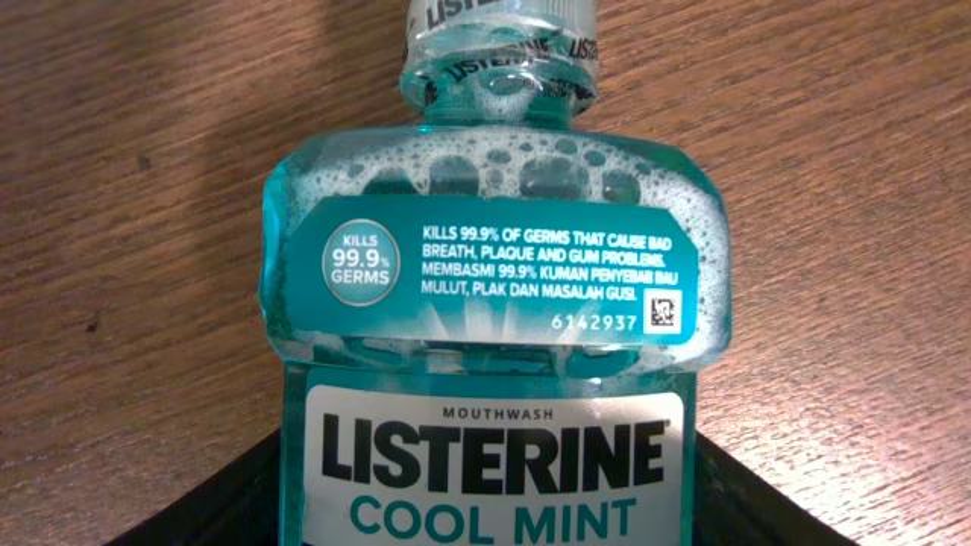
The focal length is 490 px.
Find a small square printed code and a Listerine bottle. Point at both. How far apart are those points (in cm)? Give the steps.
Small square printed code: pixel (662, 301), depth ≈ 6.6 cm
Listerine bottle: pixel (496, 290), depth ≈ 6.3 cm
Difference in the image plane ≈ 2.2 cm
Depth difference = 6.6 − 6.3 = 0.3 cm
Straight-line distance = √(difference in the image plane² + depth difference²) = √(2.2² + 0.3²) = 2.2 cm
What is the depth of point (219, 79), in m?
0.107
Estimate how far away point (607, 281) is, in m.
0.065
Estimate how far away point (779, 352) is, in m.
0.109
